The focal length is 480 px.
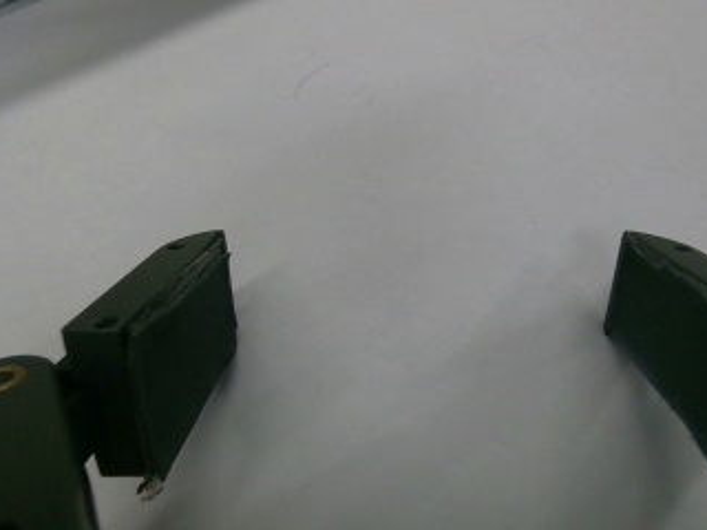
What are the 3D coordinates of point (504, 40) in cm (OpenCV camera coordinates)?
(4.5, -6.6, 13.8)

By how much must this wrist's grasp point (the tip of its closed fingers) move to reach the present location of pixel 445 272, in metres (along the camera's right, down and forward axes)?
(0.002, -0.005, -0.005)

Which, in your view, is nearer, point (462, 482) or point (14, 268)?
point (462, 482)

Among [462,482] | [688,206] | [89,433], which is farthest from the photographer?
[688,206]

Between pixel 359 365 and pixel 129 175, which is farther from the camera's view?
pixel 129 175

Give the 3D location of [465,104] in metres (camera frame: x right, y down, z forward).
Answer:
(0.030, -0.044, 0.128)

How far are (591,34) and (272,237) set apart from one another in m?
0.11

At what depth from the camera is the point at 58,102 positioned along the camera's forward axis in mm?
135

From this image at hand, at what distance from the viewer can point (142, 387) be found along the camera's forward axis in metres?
0.06

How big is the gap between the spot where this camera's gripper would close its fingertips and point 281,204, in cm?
4.2

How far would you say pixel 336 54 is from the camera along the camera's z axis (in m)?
0.14

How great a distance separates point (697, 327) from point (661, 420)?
0.109ft

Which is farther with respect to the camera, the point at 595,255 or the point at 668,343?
the point at 595,255

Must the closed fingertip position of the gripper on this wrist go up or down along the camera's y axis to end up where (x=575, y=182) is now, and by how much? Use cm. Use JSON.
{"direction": "up", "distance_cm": 2.7}

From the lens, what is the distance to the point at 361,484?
89mm

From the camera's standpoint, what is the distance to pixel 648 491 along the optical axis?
8.5 centimetres

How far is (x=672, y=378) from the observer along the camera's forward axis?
0.240ft

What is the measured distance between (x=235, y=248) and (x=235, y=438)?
4.2cm

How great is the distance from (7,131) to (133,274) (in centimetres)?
8.7

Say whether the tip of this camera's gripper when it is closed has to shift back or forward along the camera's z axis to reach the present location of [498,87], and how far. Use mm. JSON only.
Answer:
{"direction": "forward", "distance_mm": 19}

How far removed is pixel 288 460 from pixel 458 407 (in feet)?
0.11

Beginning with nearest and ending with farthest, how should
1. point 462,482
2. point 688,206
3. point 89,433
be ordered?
point 89,433
point 462,482
point 688,206

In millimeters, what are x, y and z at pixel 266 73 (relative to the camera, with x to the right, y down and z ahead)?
(-24, -54, 136)

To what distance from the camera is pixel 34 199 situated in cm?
12.1

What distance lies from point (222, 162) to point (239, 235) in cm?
2.2

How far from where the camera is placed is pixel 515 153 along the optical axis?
0.394 feet

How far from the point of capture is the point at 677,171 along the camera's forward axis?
11.6 centimetres
